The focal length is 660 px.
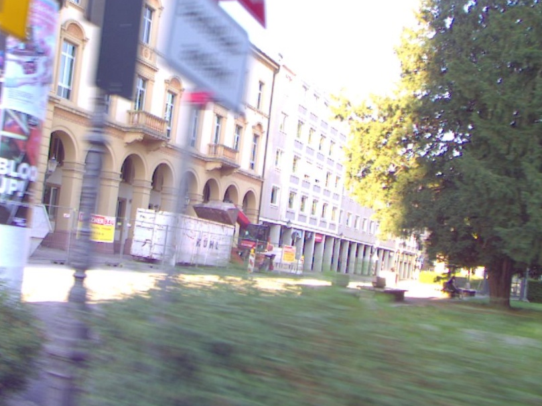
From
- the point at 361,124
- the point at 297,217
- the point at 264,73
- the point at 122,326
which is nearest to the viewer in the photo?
the point at 264,73

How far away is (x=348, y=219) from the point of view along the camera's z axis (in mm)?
76852

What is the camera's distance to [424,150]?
91.8 ft

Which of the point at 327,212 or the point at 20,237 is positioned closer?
the point at 20,237

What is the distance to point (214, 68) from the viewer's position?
2.21 metres

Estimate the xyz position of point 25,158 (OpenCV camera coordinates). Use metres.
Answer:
(-2.74, -0.48, 7.13)

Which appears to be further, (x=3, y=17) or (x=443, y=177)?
(x=443, y=177)

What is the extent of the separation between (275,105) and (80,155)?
3288 centimetres

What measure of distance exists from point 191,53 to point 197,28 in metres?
0.08

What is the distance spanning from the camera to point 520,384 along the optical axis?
29.0 ft

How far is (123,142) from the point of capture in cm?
3707

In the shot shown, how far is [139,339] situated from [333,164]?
61.3 metres

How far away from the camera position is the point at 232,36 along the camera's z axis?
2.27 meters

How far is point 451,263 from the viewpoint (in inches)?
998

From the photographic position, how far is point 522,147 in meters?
17.9

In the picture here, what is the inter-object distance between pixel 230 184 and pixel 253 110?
155 ft

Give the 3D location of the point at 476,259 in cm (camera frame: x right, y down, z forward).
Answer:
(776, 215, 2648)

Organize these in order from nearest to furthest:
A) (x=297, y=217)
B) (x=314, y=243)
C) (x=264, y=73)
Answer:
(x=264, y=73) → (x=297, y=217) → (x=314, y=243)

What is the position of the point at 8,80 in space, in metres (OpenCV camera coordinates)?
(-2.79, -1.26, 6.82)

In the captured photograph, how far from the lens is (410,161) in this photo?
31367 millimetres

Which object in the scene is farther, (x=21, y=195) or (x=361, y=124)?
(x=361, y=124)

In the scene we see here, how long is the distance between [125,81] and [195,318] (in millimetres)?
8271

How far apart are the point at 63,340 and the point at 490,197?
507 inches
